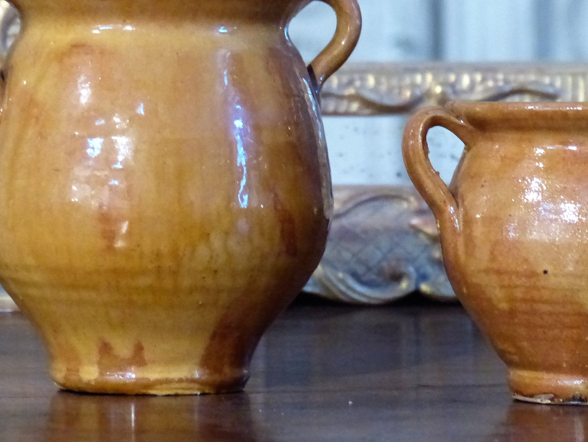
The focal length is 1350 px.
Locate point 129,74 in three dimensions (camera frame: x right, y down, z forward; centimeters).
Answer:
(-7, -6, 55)

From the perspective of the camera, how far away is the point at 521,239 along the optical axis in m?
0.52

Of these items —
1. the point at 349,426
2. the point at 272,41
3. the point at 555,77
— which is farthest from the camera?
the point at 555,77

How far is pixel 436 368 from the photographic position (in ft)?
2.10

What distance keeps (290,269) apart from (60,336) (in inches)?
4.0

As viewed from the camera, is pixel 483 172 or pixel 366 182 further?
pixel 366 182

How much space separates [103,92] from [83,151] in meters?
0.03

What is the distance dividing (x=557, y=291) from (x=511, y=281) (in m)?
0.02

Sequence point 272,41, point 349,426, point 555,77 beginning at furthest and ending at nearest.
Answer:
1. point 555,77
2. point 272,41
3. point 349,426

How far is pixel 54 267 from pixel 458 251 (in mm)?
163

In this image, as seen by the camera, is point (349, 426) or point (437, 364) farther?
point (437, 364)

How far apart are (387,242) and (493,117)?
1.33 ft

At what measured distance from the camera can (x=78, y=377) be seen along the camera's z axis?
0.58 m

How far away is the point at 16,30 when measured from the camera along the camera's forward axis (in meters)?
0.94

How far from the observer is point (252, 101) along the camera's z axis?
56 cm

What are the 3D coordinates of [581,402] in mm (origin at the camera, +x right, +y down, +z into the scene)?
(114, 72, 537)

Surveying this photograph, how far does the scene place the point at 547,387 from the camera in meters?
0.54

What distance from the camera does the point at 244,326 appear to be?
0.58 m

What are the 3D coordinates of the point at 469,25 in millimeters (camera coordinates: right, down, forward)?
(122, -135, 933)

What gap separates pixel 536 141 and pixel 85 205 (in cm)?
18

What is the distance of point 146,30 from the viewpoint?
1.83 ft

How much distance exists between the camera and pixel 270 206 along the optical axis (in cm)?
56

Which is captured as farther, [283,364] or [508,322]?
[283,364]
